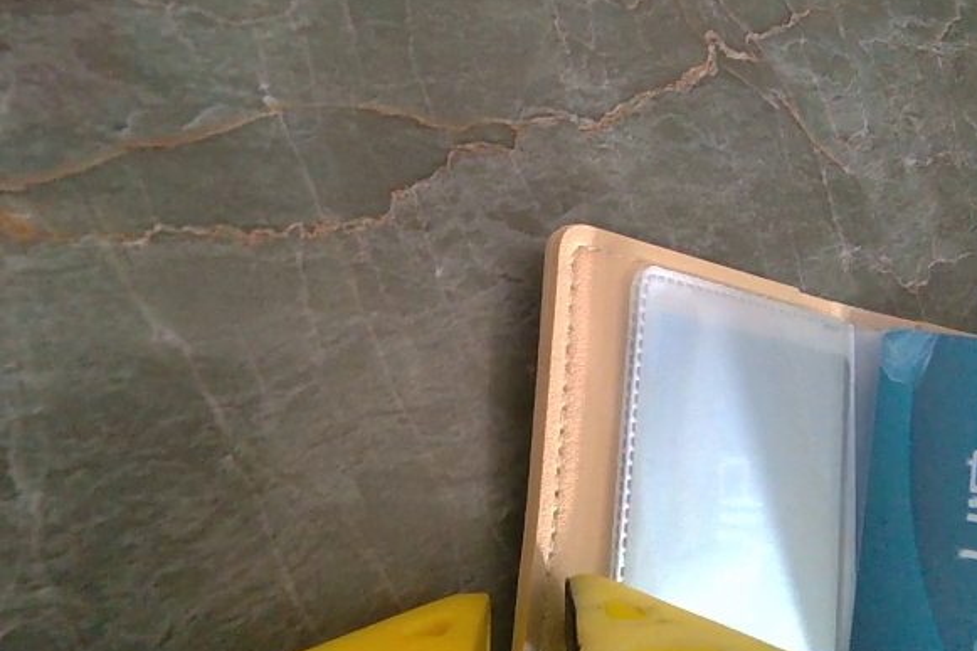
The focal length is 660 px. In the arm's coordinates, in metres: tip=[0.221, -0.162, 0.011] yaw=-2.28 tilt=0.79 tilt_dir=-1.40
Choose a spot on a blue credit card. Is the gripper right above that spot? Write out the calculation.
Blue credit card: at (967, 535)
Going straight down, the gripper lands at: (535, 612)
Offset right in the image ≈ 0.078 m
Offset up in the image ≈ 0.008 m
Image right, in the arm's axes = (cos(yaw), sin(yaw)) = (cos(-2.28), sin(-2.28)) = (-0.651, -0.759)
Image up, in the arm's axes = (-sin(yaw), cos(yaw)) = (0.759, -0.651)
Move = offset right · image right + offset up · image up = 0.078 · (-0.651, -0.759) + 0.008 · (0.759, -0.651) = (-0.045, -0.064) m
Target = tip + move = (0.221, -0.162) + (-0.045, -0.064) = (0.176, -0.226) m
Distance to move = √((-0.045)² + (-0.064)²) = 0.078 m
Lined up (within 0.02 m)? 0.078 ≥ 0.02, so no
